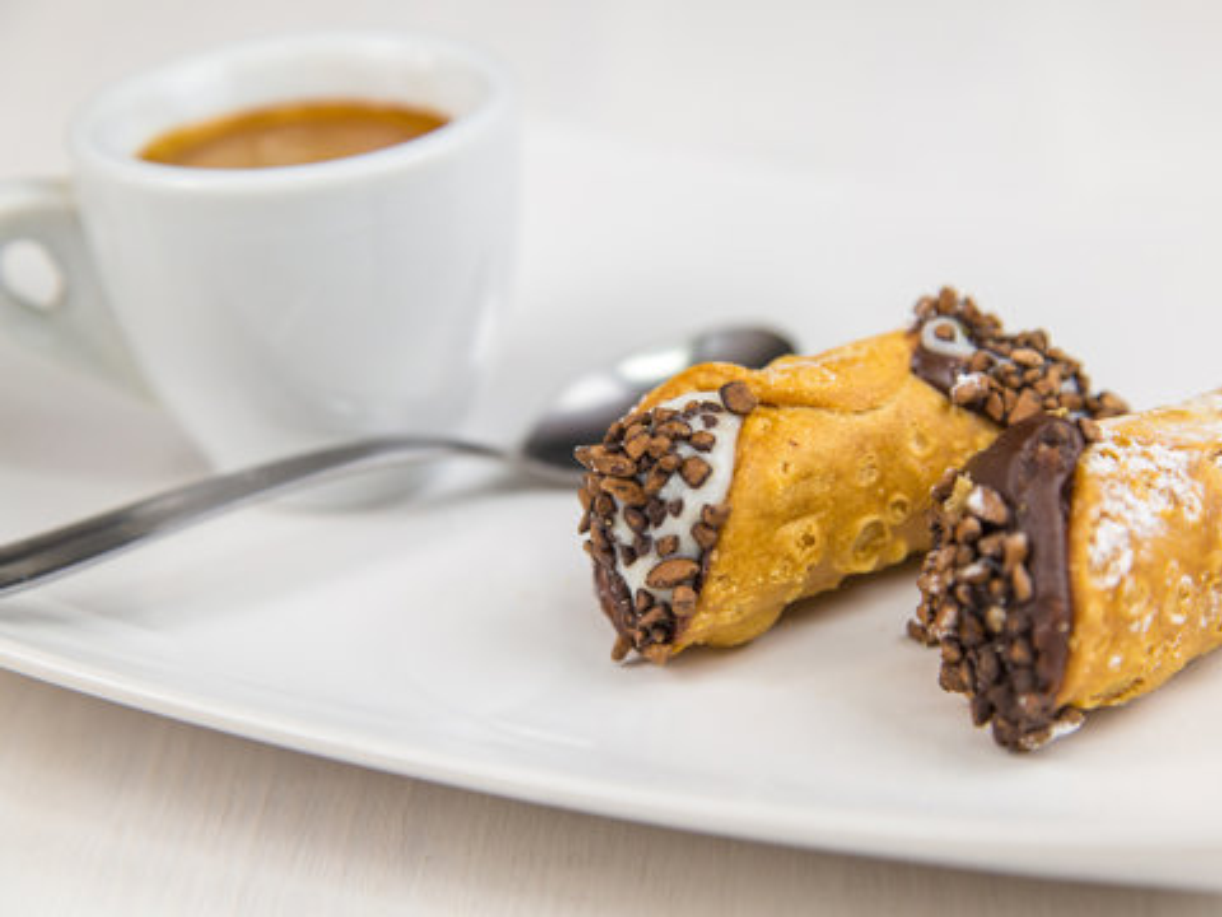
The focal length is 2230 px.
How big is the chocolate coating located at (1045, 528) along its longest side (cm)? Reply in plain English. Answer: At full length, the chocolate coating located at (1045, 528) measures close to 3.2 cm.
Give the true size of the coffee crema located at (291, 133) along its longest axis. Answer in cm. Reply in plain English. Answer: The longest side of the coffee crema located at (291, 133) is approximately 4.4 cm.
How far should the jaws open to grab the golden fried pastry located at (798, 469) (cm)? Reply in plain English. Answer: For the golden fried pastry located at (798, 469), the width is 2.7 cm.
